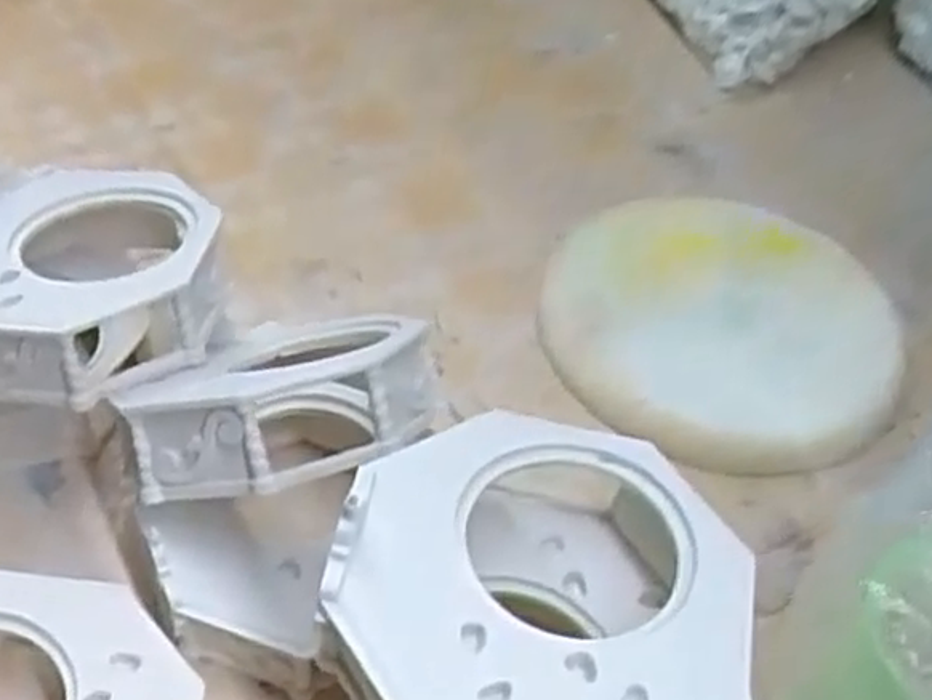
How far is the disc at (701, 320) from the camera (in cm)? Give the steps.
Opposite edges: (538, 337), (902, 337)
Real size ≈ 17.0 cm
Apparent size = 902 - 538 = 364 px
Focal length ≈ 1130 px
Distance from the camera = focal length · real size / apparent size = 1130 · 17.0 / 364 = 52.8 cm
